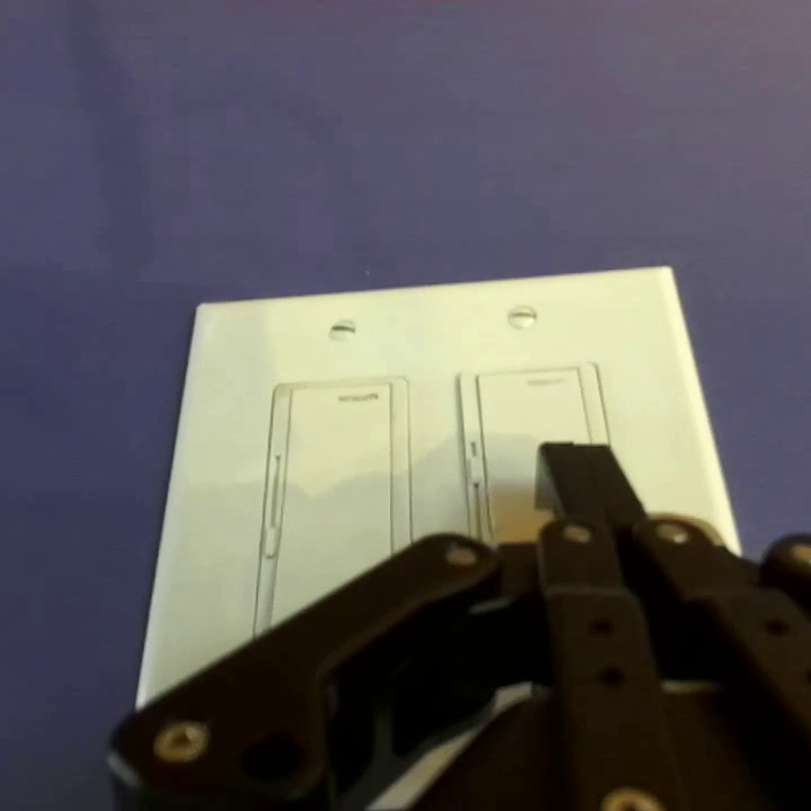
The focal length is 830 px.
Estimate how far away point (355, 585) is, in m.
0.112
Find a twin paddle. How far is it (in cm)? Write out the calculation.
Position in the image: (338, 485)
Endpoints: (265, 501), (409, 506)
Span in the image = √((409 − 265)² + (506 − 501)²) = 144 px
Physical span ≈ 3.4 cm
Depth = focal length × physical span / span in the image = 830 × 3.4 / 144 = 19.6 cm
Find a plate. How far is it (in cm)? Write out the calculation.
Position in the image: (433, 345)
Endpoints: (166, 506), (695, 364)
Span in the image = √((695 − 166)² + (506 − 364)²) = 548 px
Physical span ≈ 13.3 cm
Depth = focal length × physical span / span in the image = 830 × 13.3 / 548 = 20.1 cm
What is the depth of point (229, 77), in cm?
26.9
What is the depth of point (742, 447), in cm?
19.7
